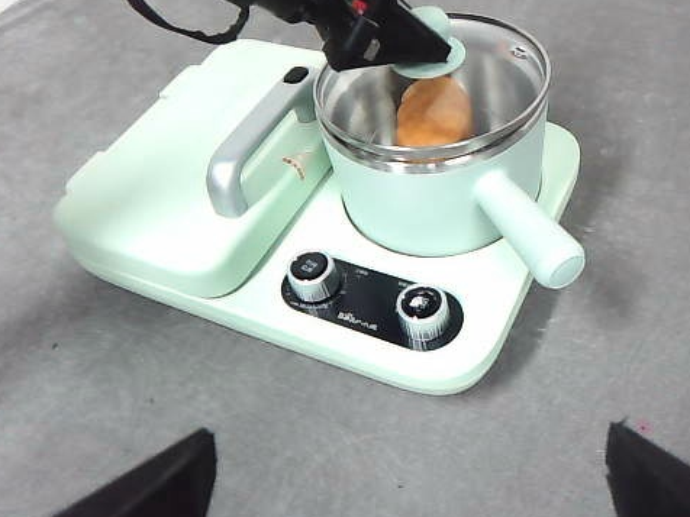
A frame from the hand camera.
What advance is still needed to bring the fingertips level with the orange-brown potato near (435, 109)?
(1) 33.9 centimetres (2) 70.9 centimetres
(1) 33.9 centimetres
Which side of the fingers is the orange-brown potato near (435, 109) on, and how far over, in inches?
0.6 inches right.
